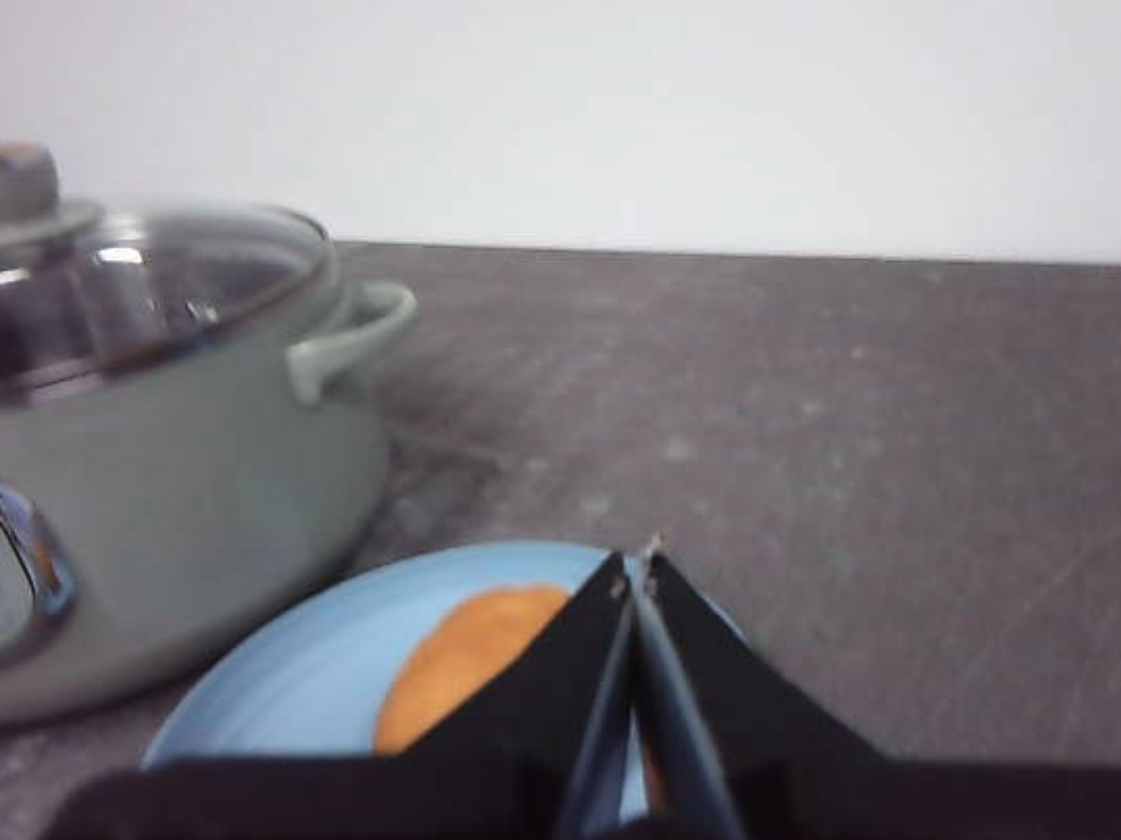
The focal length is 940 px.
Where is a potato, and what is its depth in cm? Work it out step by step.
Pixel: (476, 655)
Edges: (377, 723), (546, 584)
Span in the image = sqrt((546 - 377)**2 + (723 - 584)**2) = 219 px
Actual span ~ 7.0 cm
Distance from the camera = focal length * actual span / span in the image = 940 * 7.0 / 219 = 30.0 cm
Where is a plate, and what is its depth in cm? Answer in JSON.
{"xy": [309, 680], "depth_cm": 34.8}
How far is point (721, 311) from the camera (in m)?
0.687
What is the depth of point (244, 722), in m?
0.329
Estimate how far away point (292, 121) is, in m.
0.893
